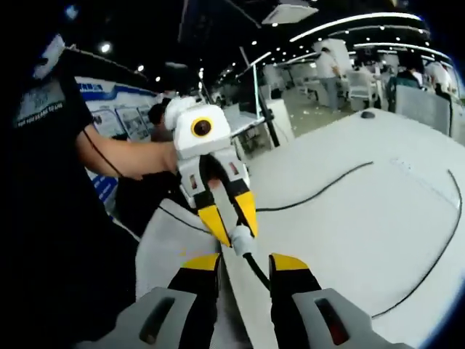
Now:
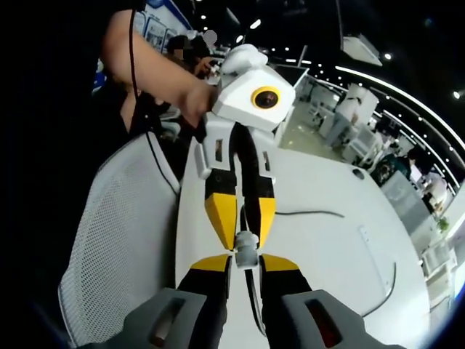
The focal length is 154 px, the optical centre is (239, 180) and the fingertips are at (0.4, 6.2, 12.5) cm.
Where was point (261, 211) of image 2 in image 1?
[240, 206]
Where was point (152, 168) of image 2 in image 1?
[178, 224]
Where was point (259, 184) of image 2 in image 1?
[231, 188]
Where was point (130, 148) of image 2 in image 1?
[152, 219]
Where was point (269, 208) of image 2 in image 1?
[247, 200]
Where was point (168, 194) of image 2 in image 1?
[207, 238]
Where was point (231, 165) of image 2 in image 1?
[205, 186]
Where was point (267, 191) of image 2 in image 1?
[241, 189]
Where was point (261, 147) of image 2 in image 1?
[226, 160]
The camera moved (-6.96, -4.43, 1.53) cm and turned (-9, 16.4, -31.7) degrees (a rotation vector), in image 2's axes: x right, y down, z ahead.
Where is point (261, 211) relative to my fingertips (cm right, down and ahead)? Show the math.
Same point in image 1: (240, 206)
Lens distortion: small
Corrected for the turn = (240, 206) rotated by (9, -16.4, 31.7) degrees = (189, 168)
Shift in x = 189 - 261 = -72 px
Pixels from centre = 189 - 239 = -50 px
Depth = (focal length * move right - pixels from centre * move ahead) / shift = (154 * (-6.96) - (-50) * 1.53) / (-72) = (-1071.84 - (-76.5)) / (-72) = -995.34 / (-72) = 13.8 cm
Right of the camera = (x - centre x) * depth / focal length = (261 - 239) * 13.8 / 154 = 2.0 cm
Down from the camera = (y - centre y) * depth / focal length = (211 - 180) * 13.8 / 154 = 2.8 cm
Offset = (right, down, depth) - fingertips = (2.0, 2.8, 13.8) - (0.4, 6.2, 12.5) = (1.6, -3.4, 1.3) cm
Between the fingers? no
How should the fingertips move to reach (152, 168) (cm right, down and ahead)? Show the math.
Same point in image 1: (178, 224)
Lens distortion: too large to triangulate
Depth by eye: about 28.5 cm
Right of the camera: about -18.1 cm
Down from the camera: about -2.6 cm
Offset = (right, down, depth) - fingertips = (-18.1, -2.6, 28.5) - (0.4, 6.2, 12.5) = (-18.5, -8.8, 16.0) cm
Between the fingers? no
